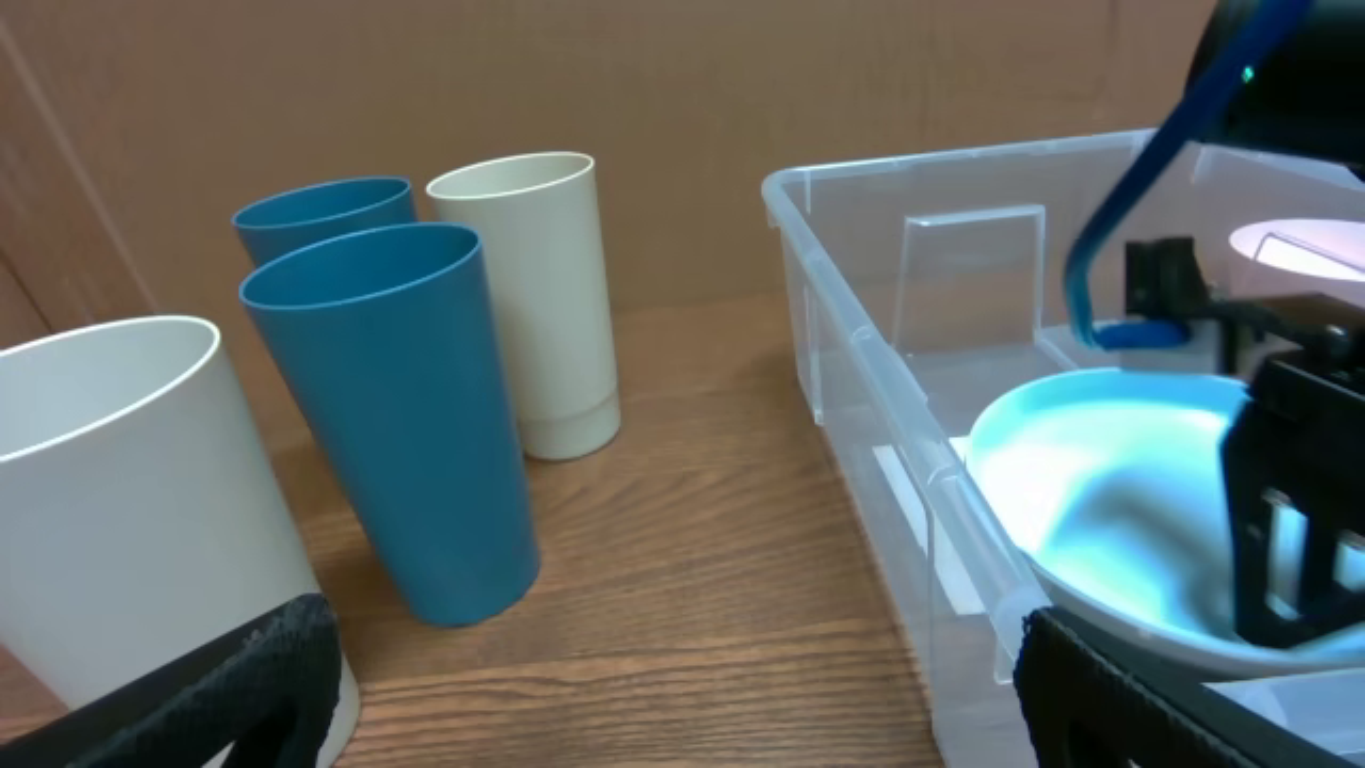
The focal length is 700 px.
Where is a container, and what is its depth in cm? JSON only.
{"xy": [926, 235], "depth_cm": 43.6}
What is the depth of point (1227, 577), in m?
0.273
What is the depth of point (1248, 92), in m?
0.197
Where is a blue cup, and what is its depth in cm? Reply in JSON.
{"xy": [367, 306], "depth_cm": 23.1}
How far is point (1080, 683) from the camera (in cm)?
8.1
